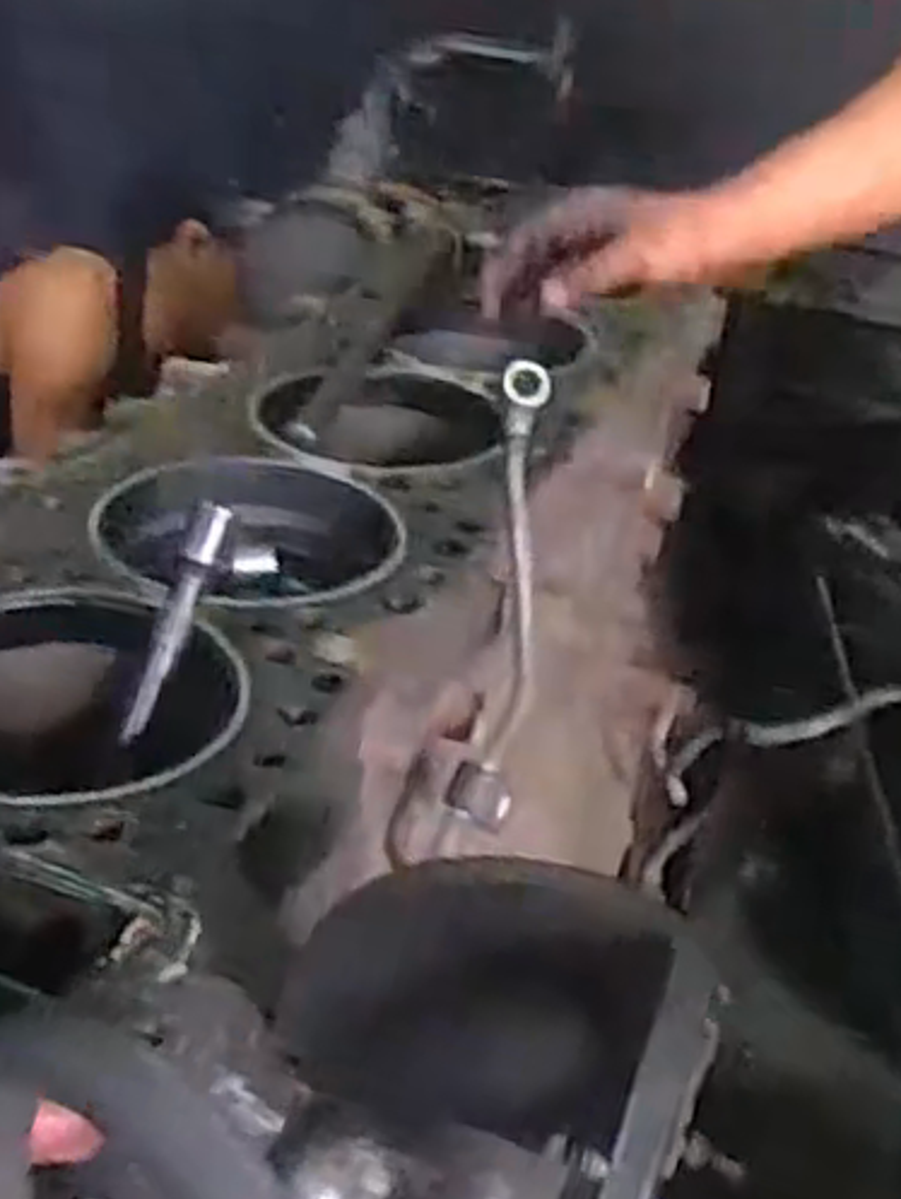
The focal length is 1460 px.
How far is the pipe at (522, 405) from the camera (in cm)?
64.4
